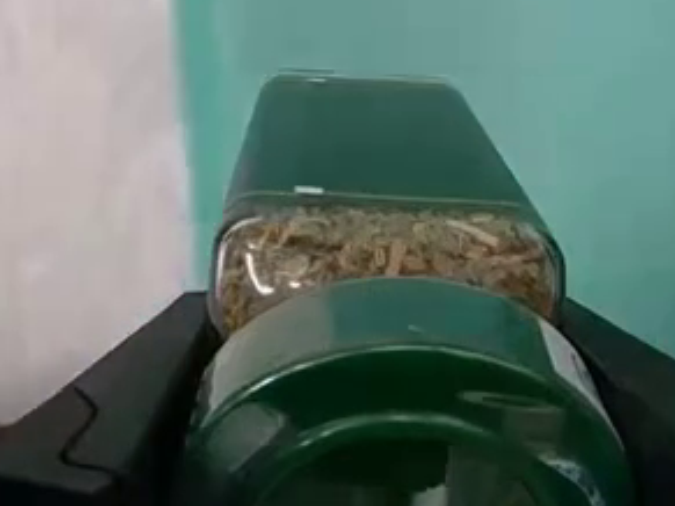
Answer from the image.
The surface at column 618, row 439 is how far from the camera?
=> About 7.2 centimeters.
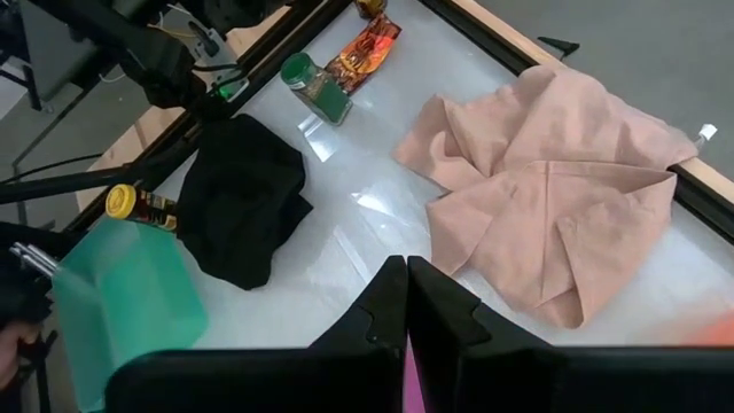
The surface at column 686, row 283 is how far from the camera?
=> About 33.2 centimeters.
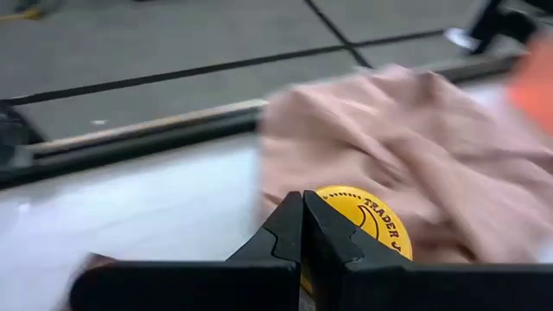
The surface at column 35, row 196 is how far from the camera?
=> About 22.1 centimeters.
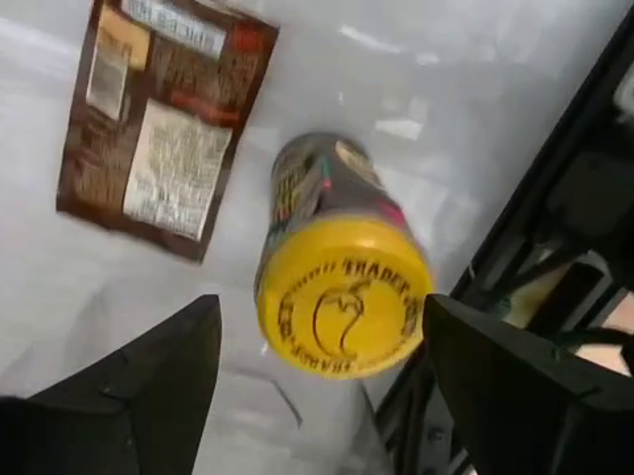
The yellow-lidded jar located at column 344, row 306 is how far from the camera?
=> About 11.0 centimeters.
